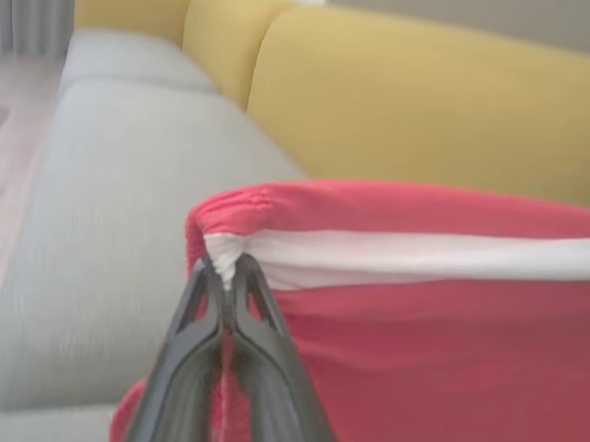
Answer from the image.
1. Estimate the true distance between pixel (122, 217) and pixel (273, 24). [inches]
39.7 inches
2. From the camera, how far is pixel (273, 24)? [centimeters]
134.2 centimeters
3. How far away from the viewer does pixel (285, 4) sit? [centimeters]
146.2 centimeters
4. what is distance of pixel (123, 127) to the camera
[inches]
34.0 inches
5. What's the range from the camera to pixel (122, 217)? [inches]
22.0 inches
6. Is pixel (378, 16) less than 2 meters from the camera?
yes
